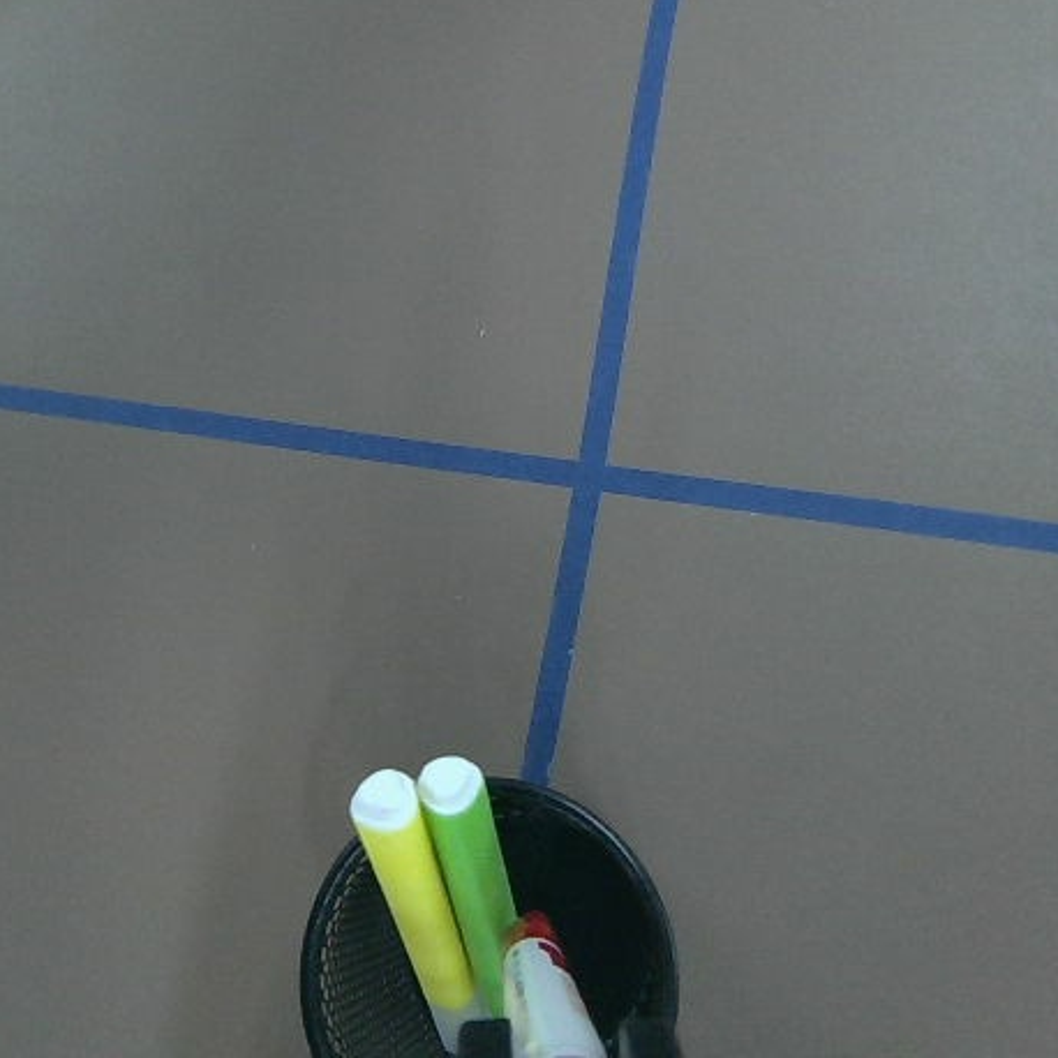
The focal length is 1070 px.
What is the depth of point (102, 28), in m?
0.487
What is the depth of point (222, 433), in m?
0.419
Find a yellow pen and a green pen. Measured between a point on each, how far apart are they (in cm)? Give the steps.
Yellow pen: at (386, 805), depth ≈ 24.6 cm
Green pen: at (453, 786), depth ≈ 24.7 cm
Gap in the image plane ≈ 1.6 cm
Depth gap = 24.7 - 24.6 = 0.1 cm
Total distance = sqrt(gap in the image plane^2 + depth gap^2) = sqrt(1.6^2 + 0.1^2) = 1.6 cm
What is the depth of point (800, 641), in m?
0.363
